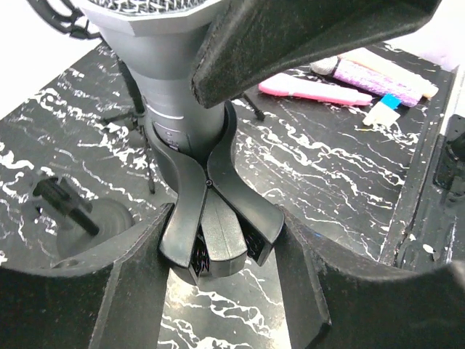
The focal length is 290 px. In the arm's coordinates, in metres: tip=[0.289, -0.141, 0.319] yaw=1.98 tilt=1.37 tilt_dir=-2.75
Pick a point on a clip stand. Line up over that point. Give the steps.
Clip stand: pixel (86, 222)
Where the gripper would land: (223, 211)
Offset right in the image ≈ -0.175 m
Offset up in the image ≈ 0.074 m, ignoring height (the point only appears below the landing spot because of the viewpoint)
Image right, in the arm's axes = (cos(yaw), sin(yaw)) = (cos(1.98), sin(1.98)) = (-0.398, 0.917)
Image up, in the arm's axes = (-sin(yaw), cos(yaw)) = (-0.917, -0.398)
Move = offset right × image right + offset up × image up = -0.175 × (-0.398, 0.917) + 0.074 × (-0.917, -0.398) = (0.002, -0.190) m
New position = tip + move = (0.289, -0.141) + (0.002, -0.190) = (0.291, -0.331) m
Length of the move = √(0.002² + (-0.190)²) = 0.190 m
Lined up before the move (within 0.02 m)? 0.190 ≥ 0.02, so no
